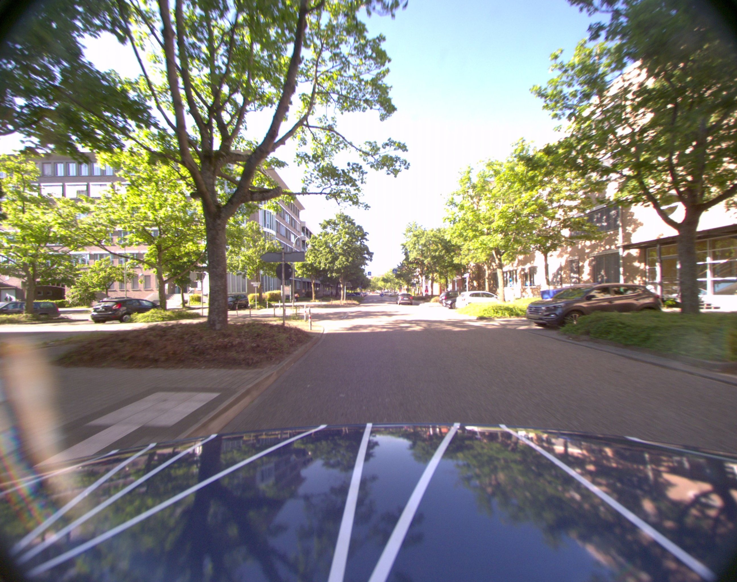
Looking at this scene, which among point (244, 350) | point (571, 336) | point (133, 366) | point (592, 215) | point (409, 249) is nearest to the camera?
point (133, 366)

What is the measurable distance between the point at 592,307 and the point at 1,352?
662 inches

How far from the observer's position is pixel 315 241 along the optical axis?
35860 mm

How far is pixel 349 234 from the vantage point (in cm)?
3346

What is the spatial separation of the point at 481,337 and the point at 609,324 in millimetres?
3473

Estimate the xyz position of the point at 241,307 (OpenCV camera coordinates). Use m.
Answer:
(-15.09, 1.57, 30.48)

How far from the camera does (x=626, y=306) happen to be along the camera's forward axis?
30.6 ft

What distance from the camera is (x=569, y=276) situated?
23993 mm

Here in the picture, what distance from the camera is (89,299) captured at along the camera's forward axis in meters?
36.2

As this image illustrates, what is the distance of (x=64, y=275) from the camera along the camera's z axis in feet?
97.6

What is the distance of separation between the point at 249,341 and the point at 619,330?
9.74 meters

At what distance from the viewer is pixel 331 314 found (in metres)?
19.4

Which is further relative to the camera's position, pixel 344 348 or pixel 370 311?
pixel 370 311

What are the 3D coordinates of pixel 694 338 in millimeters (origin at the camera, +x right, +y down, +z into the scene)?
(6874, 950, 5477)

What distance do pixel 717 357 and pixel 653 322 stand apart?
7.84 ft

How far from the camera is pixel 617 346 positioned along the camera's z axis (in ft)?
21.8

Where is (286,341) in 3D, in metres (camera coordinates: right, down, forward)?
(-2.30, 1.32, 7.14)

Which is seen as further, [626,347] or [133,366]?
[626,347]

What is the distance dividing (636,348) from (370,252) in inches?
1261

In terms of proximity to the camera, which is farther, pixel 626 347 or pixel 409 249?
pixel 409 249

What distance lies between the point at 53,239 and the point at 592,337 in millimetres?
27330

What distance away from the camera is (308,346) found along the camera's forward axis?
25.5 feet

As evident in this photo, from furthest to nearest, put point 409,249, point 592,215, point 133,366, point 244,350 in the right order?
point 409,249, point 592,215, point 244,350, point 133,366
